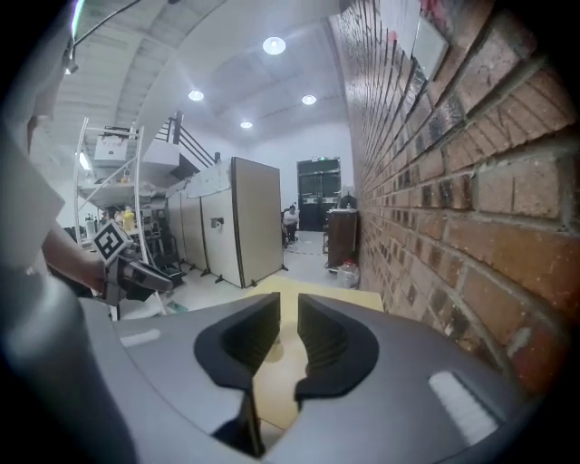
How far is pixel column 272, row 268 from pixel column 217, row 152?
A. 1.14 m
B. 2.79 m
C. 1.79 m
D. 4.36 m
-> D
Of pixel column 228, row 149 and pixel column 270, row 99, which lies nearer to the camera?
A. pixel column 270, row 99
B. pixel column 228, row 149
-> A
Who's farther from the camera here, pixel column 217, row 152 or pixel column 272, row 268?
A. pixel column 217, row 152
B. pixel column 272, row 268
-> A
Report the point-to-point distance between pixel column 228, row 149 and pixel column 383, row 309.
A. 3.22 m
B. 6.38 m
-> B
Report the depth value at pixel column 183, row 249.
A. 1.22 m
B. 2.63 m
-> B
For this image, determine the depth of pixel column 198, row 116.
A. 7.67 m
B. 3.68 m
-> B
